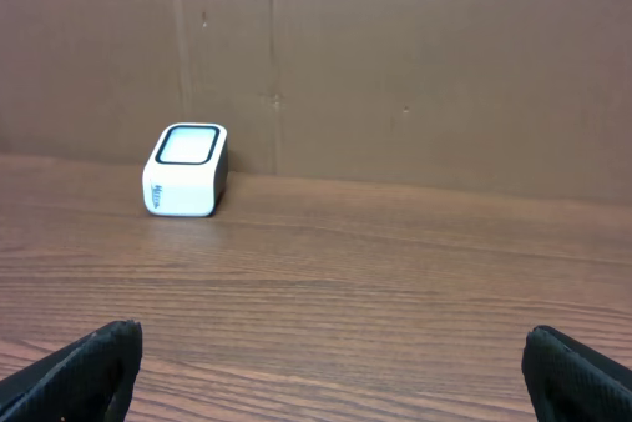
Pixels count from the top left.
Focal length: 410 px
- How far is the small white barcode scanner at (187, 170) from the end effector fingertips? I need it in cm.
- approximately 44.5 cm
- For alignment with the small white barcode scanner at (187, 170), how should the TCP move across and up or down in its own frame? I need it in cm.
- left by 18.0 cm and down by 10.7 cm
